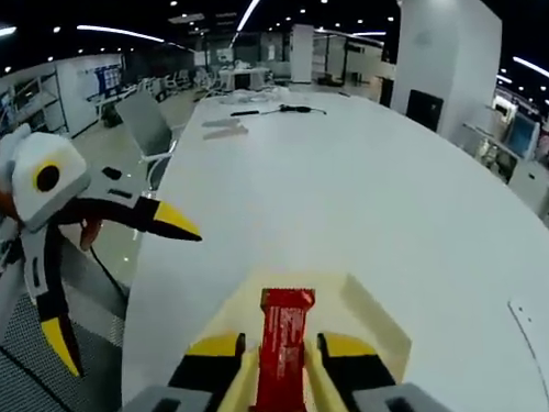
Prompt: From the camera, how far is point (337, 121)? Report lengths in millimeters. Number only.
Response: 890

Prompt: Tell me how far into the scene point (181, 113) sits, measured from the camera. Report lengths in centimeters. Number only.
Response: 400.6

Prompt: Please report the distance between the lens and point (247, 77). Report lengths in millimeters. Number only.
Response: 4535

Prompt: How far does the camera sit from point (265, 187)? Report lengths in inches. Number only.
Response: 18.2

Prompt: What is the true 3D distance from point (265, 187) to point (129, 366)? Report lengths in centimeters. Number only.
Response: 38.7

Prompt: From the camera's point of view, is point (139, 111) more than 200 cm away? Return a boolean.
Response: False

